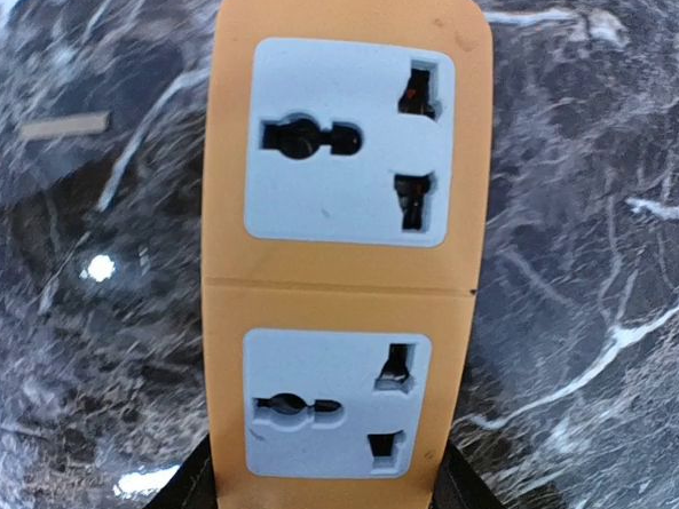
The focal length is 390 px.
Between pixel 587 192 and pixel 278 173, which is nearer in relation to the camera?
pixel 278 173

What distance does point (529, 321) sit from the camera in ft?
0.346

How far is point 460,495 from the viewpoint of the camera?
2.92 inches

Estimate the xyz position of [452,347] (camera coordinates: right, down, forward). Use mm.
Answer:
(21, 17, 71)

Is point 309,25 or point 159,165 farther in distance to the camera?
point 159,165

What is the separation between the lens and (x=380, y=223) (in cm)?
6.5

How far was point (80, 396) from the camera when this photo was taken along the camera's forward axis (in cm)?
10.0

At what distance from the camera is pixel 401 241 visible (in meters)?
0.066

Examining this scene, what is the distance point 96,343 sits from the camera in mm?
97

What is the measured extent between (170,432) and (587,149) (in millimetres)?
151

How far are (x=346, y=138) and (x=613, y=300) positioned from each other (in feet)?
0.343

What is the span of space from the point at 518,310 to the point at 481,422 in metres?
0.038

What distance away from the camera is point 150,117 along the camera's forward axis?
8.7 cm

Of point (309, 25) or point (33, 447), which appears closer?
point (309, 25)

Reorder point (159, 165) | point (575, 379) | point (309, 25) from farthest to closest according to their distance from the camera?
point (575, 379), point (159, 165), point (309, 25)

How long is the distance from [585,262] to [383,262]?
0.253 ft

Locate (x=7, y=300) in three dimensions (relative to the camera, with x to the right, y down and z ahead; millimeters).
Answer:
(-104, 15, 92)

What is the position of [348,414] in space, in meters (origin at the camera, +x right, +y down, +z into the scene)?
(0.002, 0.031, 0.072)

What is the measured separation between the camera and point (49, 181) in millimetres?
87

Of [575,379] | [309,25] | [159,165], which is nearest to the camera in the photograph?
[309,25]

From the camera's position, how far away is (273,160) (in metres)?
0.061

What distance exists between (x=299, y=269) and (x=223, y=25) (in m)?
0.044

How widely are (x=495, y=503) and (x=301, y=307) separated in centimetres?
5.5
